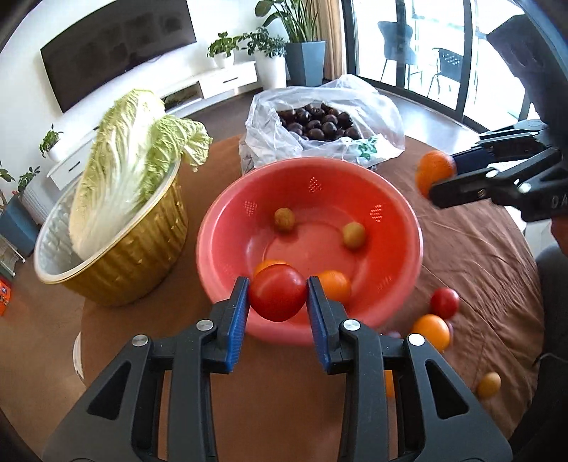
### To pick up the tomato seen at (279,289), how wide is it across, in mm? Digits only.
29

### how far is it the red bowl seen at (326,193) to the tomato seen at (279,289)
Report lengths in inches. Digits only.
6.7

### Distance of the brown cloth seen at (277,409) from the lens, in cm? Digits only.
13.3

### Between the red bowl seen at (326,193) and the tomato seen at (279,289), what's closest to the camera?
tomato

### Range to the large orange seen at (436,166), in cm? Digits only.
11.8

